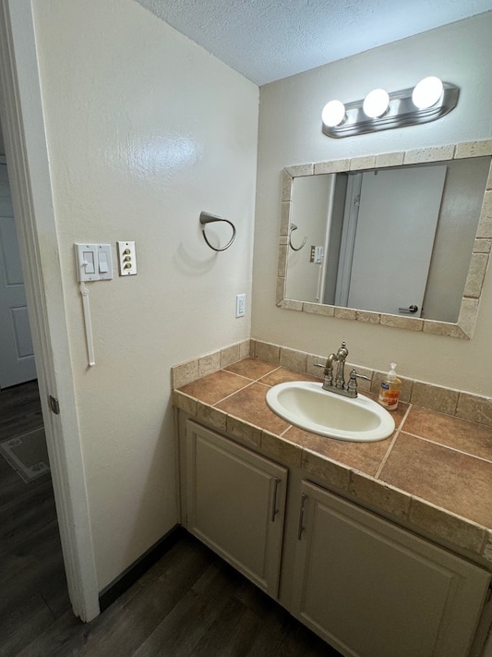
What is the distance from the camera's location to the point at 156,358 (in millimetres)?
1293

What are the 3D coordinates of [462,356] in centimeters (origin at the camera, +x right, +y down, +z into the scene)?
(83, 11, 124)

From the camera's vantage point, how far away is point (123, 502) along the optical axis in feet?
4.20

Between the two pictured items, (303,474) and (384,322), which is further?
(384,322)

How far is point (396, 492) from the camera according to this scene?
0.88 meters

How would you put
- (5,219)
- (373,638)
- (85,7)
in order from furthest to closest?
1. (5,219)
2. (373,638)
3. (85,7)

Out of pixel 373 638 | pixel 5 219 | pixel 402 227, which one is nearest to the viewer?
pixel 373 638

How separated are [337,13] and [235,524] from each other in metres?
1.92

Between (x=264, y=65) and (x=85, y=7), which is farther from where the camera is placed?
(x=264, y=65)

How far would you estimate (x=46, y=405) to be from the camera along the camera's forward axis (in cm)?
102

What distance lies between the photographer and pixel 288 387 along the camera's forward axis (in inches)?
56.1

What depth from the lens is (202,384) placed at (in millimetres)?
1454

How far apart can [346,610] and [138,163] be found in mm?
1683

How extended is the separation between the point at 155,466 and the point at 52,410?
58 cm

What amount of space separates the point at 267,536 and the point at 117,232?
127cm

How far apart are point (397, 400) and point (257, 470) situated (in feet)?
2.07

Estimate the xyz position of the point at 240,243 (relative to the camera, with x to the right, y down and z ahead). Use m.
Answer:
(-0.03, -0.44, 1.60)

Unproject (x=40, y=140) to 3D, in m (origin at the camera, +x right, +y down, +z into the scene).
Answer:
(-0.56, -0.51, 0.81)

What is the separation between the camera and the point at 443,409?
1289 millimetres

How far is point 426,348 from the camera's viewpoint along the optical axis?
1.31 meters

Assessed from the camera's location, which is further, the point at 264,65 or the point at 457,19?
the point at 264,65

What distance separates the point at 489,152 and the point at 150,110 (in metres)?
1.16

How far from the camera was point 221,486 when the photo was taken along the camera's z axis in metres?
1.33
